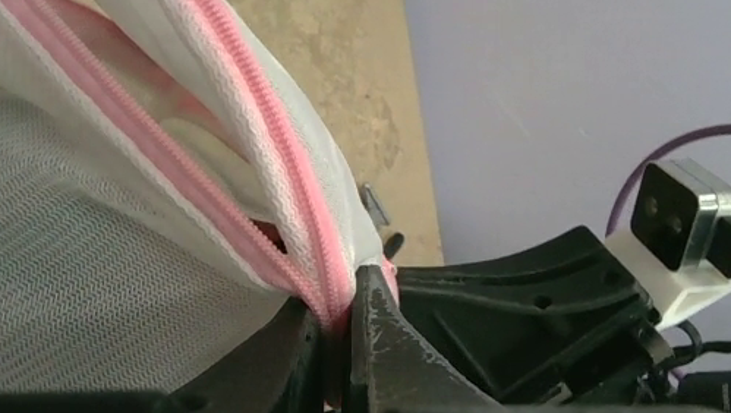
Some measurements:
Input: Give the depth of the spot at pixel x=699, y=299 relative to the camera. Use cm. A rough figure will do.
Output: 28 cm
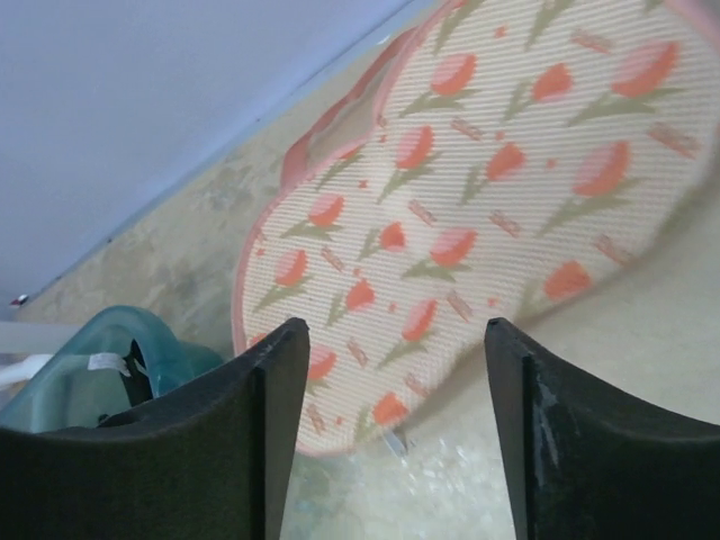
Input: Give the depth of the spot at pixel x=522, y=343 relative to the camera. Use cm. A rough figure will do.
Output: 11 cm
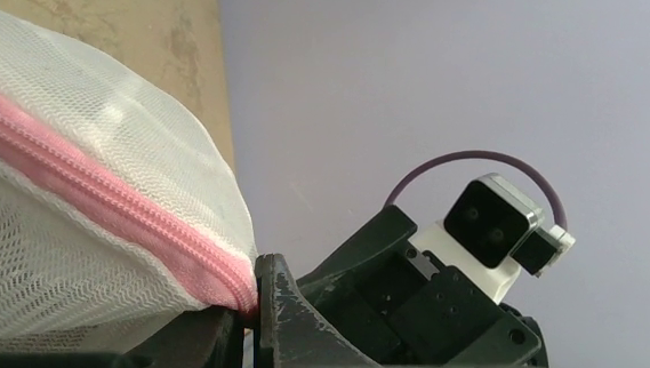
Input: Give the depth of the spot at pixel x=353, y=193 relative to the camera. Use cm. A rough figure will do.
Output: 77 cm
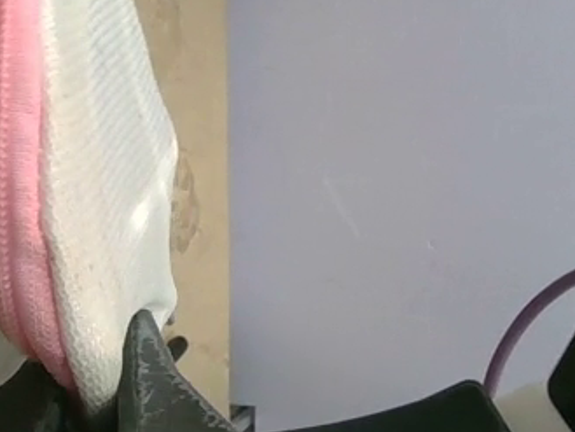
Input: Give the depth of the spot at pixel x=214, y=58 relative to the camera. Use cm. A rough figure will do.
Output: 65 cm
